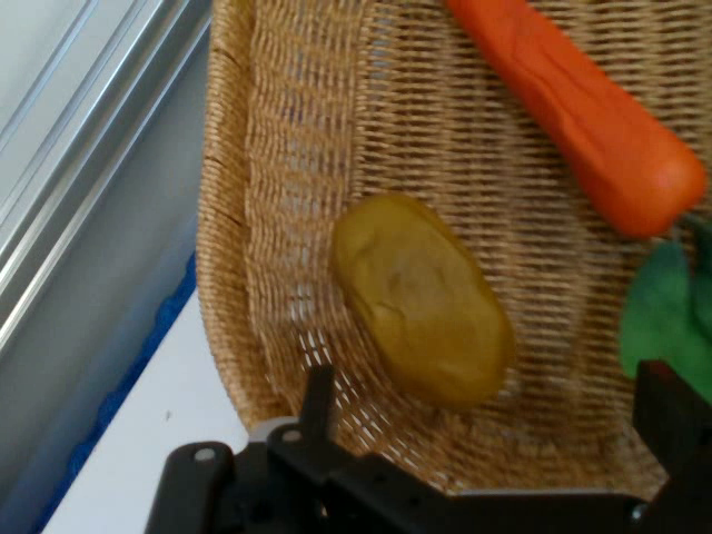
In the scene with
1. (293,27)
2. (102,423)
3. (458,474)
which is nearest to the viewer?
(458,474)

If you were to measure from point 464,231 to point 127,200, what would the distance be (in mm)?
285

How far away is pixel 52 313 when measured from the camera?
1.608 ft

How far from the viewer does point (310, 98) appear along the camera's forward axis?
0.324m

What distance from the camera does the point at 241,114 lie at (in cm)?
29.6

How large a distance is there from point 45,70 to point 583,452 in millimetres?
381

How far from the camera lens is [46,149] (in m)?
0.416

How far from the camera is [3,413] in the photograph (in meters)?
0.505

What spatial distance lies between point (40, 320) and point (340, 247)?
30.6 centimetres

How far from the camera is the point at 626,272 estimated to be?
0.949 feet

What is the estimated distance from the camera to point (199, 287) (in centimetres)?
26.6

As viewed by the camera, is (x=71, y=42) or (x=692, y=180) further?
(x=71, y=42)

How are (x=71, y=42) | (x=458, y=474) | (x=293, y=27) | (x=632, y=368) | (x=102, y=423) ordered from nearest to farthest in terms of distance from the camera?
(x=632, y=368)
(x=458, y=474)
(x=293, y=27)
(x=71, y=42)
(x=102, y=423)

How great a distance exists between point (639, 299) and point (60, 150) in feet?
1.111

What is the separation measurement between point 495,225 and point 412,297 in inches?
2.81

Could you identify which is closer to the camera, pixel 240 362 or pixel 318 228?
pixel 240 362

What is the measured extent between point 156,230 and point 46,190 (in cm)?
13.8

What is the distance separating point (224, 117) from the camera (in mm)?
283

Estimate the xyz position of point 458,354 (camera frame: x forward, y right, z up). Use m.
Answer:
(0.254, 0.039, -0.033)

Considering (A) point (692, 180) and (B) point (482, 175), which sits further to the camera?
(B) point (482, 175)

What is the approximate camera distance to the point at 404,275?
26.1 cm

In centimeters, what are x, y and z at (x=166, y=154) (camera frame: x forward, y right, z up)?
(50.3, -14.2, 8.4)

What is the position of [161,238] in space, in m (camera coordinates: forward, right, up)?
(0.564, -0.163, 0.023)
